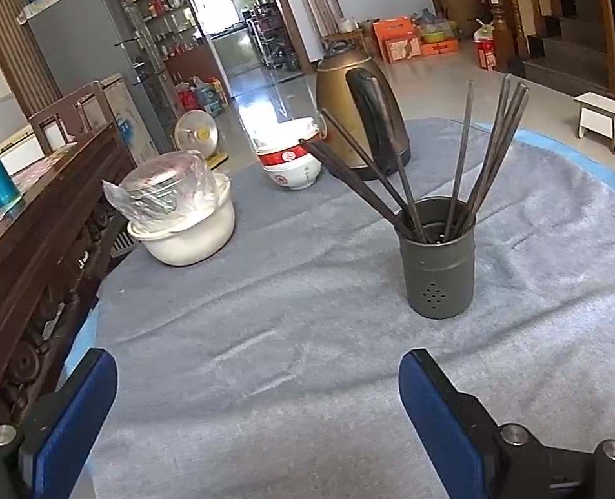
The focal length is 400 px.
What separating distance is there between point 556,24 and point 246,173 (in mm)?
3192

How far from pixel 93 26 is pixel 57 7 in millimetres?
349

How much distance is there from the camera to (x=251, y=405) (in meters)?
0.370

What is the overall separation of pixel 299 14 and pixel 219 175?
14.097ft

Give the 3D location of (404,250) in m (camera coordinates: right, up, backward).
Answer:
(0.092, -0.001, -0.369)

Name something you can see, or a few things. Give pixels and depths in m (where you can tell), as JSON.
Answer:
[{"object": "grey cloth", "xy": [321, 449], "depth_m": 0.313}, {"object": "perforated dark holder", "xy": [438, 259], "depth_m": 0.346}, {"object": "round table", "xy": [604, 185]}]

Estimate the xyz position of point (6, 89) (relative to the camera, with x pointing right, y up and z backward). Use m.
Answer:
(-1.833, 1.017, -1.781)

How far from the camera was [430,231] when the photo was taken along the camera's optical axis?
408 mm

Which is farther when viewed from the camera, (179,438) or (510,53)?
(510,53)

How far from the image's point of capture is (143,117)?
8.389 ft

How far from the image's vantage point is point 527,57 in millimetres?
2592

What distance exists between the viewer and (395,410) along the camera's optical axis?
1.066 feet

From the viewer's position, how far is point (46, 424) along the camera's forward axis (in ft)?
0.228

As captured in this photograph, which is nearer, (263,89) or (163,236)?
(163,236)

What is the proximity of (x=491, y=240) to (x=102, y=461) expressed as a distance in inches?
20.44

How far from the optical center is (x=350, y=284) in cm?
47.6

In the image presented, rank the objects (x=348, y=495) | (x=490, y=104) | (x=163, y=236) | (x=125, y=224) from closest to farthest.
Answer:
(x=348, y=495) < (x=163, y=236) < (x=125, y=224) < (x=490, y=104)

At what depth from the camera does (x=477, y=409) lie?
0.281 feet
